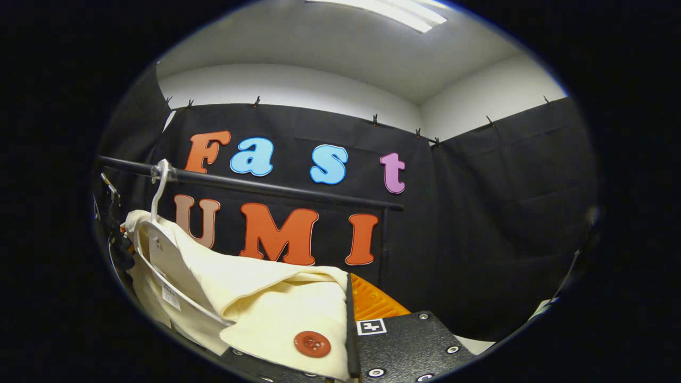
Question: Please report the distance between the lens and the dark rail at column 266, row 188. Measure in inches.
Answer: 8.6 inches, roughly.

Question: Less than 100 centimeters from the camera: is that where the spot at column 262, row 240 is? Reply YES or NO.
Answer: YES

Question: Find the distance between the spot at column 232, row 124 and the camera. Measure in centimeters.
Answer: Roughly 78.4 centimeters.

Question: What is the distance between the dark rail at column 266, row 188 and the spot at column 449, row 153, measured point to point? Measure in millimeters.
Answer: Around 1320 millimeters, point to point.

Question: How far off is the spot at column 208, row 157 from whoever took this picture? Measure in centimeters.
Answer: The depth is 70.0 centimeters.

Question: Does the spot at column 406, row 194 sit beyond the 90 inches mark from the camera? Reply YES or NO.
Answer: NO

